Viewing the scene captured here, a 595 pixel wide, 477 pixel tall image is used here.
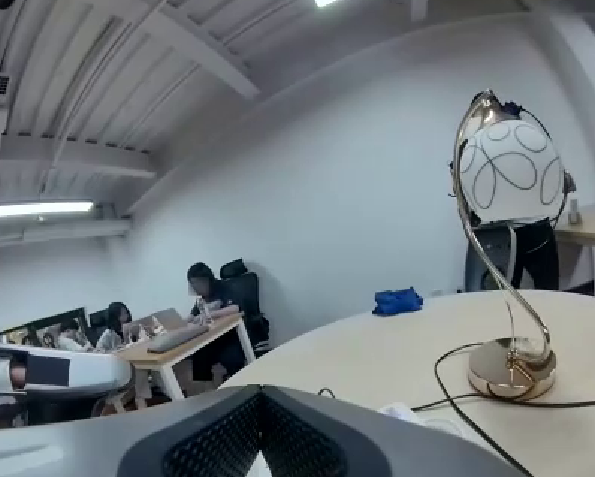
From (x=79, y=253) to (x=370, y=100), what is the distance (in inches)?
159.21

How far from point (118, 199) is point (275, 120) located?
8.301 feet

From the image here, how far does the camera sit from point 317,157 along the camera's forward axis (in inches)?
75.95

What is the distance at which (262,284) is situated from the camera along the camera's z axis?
2099 millimetres

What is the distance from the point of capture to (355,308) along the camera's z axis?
184.4 cm

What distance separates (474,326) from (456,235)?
1.433m

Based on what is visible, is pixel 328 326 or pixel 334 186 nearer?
pixel 328 326

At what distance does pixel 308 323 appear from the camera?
1960mm

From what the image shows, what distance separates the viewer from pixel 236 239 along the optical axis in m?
2.178

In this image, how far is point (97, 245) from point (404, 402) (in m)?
4.076

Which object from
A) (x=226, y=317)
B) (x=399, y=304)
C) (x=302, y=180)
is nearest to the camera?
(x=399, y=304)

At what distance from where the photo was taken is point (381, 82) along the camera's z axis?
173.6cm

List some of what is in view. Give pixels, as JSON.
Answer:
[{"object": "lamp", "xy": [513, 367]}]

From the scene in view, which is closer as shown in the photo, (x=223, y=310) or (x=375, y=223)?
(x=223, y=310)

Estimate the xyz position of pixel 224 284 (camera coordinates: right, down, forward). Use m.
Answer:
(-0.587, 0.368, 1.734)

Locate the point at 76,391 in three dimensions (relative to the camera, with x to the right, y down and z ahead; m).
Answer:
(-0.136, 0.089, 0.079)

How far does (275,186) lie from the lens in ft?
6.721

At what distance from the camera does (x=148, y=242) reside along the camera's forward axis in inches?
103.00
